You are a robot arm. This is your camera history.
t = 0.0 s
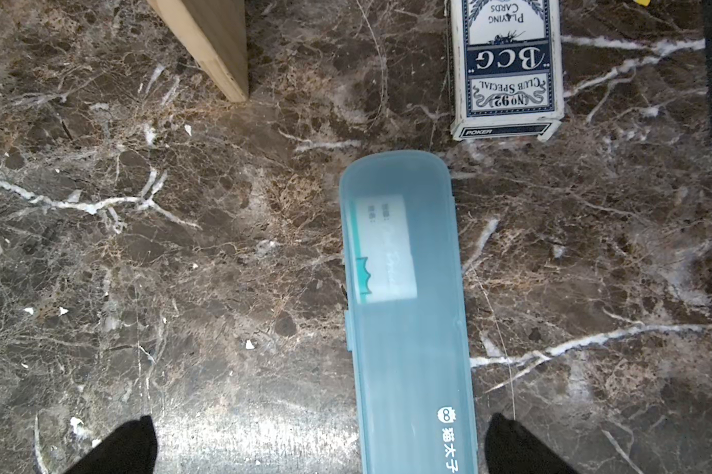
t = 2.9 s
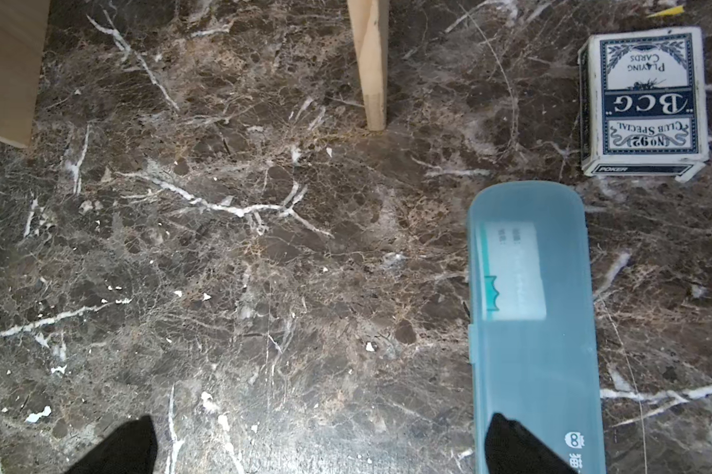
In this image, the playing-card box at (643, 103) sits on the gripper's right.
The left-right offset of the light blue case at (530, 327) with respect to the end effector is 14.4 centimetres to the right.
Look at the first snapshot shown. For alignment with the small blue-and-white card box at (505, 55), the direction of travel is right.
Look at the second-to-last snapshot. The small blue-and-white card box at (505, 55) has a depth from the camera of 22.3 centimetres.
